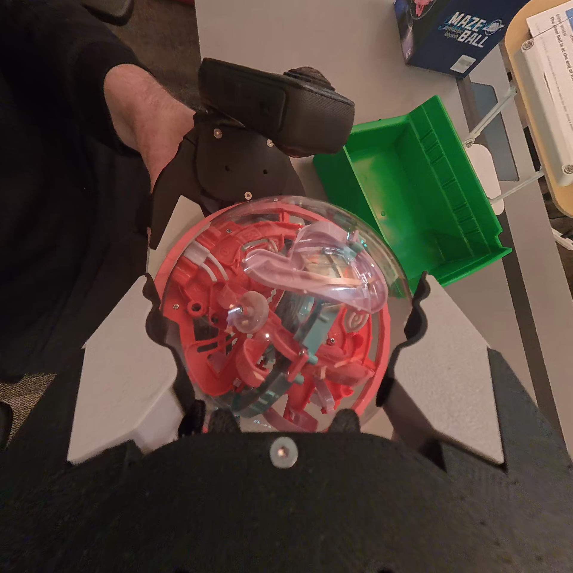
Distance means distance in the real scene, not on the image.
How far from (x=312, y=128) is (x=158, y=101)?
14.2 cm

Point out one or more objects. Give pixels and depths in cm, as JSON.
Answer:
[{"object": "dark blue box", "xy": [449, 34], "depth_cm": 47.7}, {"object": "maze ball", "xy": [279, 310], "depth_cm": 12.7}, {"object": "open green bin", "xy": [418, 192], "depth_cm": 46.7}, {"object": "grey table", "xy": [310, 37], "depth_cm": 47.4}]

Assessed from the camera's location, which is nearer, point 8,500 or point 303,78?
point 8,500

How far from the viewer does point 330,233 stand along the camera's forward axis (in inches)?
5.36

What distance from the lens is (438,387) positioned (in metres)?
0.067

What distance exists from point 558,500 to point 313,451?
0.048m

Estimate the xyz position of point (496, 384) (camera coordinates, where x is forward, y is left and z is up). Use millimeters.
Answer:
(68, -59, -28)

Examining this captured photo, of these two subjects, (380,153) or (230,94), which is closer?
(230,94)

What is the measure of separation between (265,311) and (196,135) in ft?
0.399

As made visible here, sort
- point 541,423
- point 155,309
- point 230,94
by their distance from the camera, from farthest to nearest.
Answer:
point 230,94
point 155,309
point 541,423

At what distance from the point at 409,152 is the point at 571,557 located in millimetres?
546

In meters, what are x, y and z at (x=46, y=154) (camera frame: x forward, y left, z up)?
(0.237, 0.237, 0.130)

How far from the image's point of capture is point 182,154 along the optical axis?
152 mm

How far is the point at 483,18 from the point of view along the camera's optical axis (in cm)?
45.4

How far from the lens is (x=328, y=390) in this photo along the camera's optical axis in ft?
0.433

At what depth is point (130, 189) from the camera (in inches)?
14.25

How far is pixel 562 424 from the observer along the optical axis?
476mm

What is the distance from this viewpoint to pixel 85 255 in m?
0.335
